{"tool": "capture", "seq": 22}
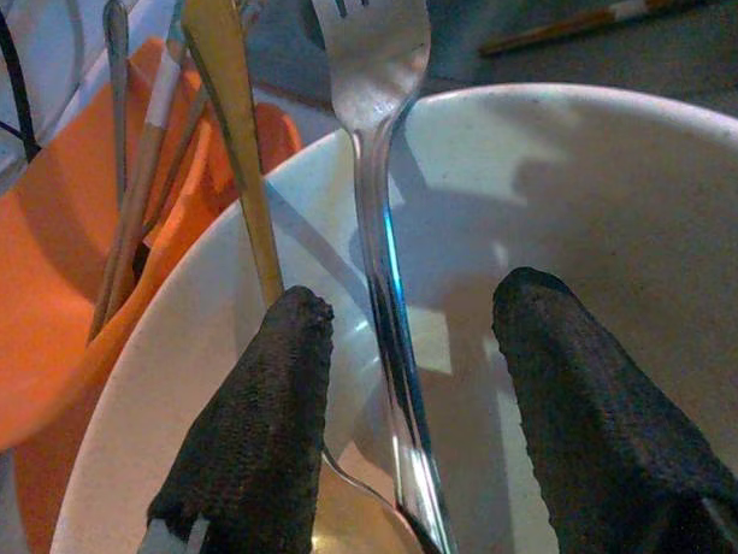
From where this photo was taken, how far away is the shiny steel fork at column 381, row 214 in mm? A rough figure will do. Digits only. 110
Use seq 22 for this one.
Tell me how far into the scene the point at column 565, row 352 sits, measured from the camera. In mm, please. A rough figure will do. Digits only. 72
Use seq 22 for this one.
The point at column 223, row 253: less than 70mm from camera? No
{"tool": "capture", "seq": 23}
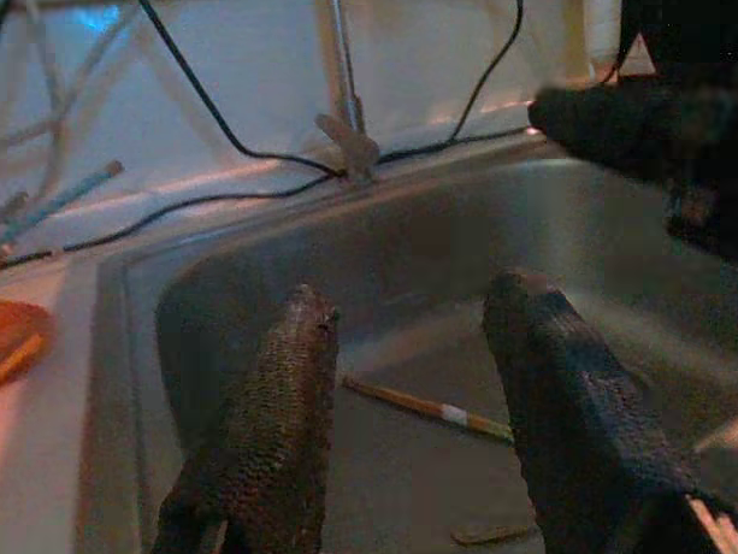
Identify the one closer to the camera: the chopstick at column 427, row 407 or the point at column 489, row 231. chopstick at column 427, row 407
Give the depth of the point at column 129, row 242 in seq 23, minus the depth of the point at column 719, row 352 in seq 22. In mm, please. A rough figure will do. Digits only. 355
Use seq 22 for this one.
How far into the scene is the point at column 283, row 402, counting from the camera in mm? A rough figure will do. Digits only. 69
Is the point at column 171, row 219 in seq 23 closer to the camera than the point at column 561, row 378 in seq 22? No
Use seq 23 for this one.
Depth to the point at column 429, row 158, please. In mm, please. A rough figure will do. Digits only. 569
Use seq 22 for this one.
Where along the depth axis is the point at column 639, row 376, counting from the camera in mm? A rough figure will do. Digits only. 68
